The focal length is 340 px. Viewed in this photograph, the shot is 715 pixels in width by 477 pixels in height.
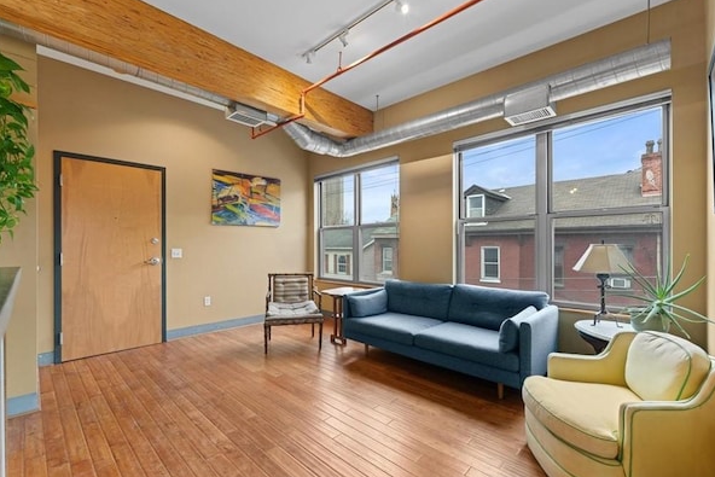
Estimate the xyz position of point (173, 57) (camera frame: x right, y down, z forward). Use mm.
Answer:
(-1550, -1521, 2835)

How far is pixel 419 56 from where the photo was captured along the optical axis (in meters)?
3.47

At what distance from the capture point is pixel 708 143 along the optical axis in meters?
2.47

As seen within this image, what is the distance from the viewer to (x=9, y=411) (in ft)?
7.73

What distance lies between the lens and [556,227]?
3393 millimetres

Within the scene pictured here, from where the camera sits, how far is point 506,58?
11.7ft

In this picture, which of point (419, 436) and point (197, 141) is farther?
point (197, 141)

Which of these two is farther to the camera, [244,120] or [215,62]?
[244,120]

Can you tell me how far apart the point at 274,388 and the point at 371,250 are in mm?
2715

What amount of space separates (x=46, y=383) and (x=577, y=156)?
5.32 meters

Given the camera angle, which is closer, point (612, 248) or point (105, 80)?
point (612, 248)

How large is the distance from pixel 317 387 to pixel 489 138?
318 cm

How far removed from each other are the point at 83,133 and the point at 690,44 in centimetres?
564

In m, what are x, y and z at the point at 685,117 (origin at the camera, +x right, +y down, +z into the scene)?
(2.54, -0.93, 2.66)

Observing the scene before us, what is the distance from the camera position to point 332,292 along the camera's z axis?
4212 millimetres

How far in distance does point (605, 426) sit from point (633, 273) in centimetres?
190

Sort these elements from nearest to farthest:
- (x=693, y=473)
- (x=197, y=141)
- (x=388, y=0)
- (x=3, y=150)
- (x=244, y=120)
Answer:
(x=693, y=473)
(x=3, y=150)
(x=388, y=0)
(x=244, y=120)
(x=197, y=141)

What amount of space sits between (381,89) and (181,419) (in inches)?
157

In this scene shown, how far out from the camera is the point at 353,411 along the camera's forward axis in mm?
2510

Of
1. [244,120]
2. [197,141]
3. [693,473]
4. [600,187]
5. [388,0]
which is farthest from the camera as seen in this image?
[197,141]

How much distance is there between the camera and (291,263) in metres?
5.65

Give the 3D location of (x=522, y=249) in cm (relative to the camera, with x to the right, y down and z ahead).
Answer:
(175, 12, 361)

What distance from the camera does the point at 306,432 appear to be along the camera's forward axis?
7.26 ft
